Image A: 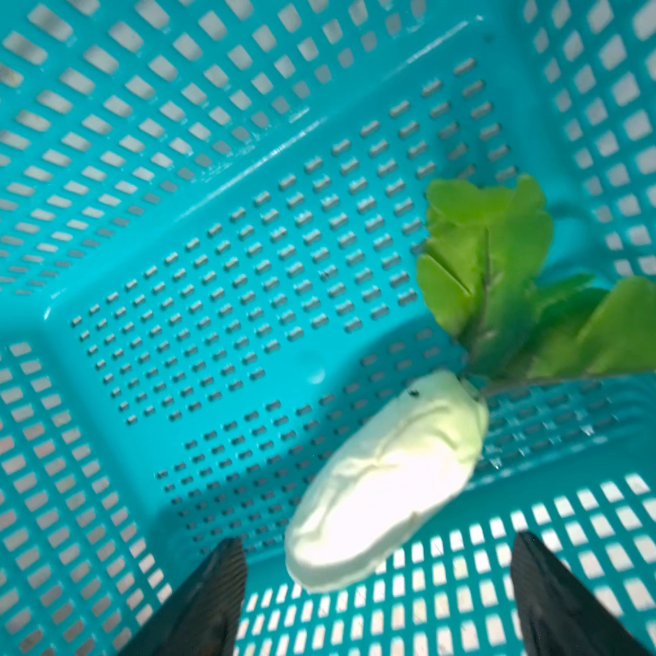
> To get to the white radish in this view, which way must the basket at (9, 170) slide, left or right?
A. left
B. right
B.
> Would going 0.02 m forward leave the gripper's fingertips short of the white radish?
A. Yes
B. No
A.
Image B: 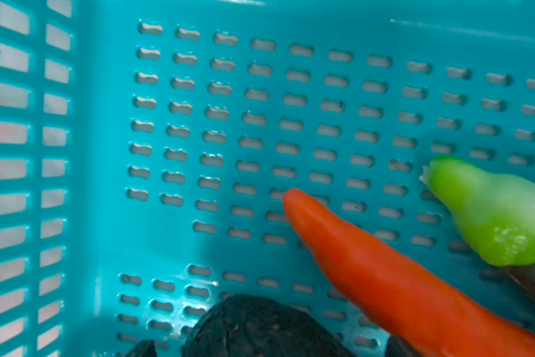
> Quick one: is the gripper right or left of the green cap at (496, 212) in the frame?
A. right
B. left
B.
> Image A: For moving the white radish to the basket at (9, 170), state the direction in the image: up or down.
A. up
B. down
A.
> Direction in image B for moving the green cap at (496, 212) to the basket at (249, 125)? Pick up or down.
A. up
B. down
A.
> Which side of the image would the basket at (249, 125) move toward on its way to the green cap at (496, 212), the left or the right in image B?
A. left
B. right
B.
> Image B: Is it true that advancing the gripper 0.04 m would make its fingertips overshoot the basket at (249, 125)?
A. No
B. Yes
A.
